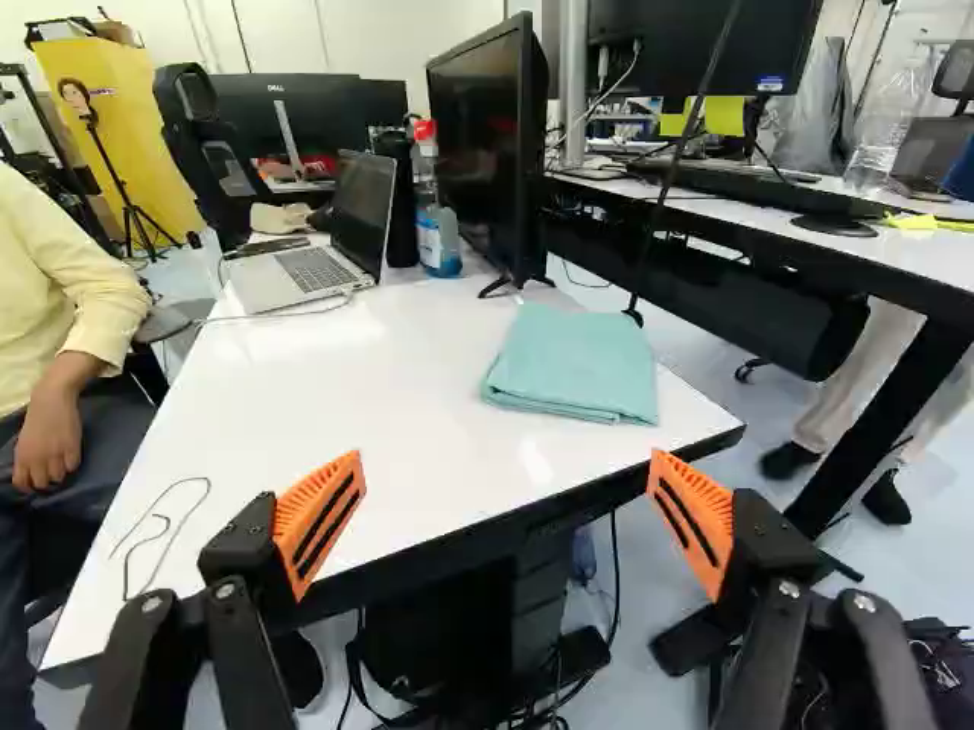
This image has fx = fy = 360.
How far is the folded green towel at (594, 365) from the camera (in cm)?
44.0
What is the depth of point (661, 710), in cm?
76.4
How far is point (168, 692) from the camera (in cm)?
9.2
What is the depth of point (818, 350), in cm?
43.8
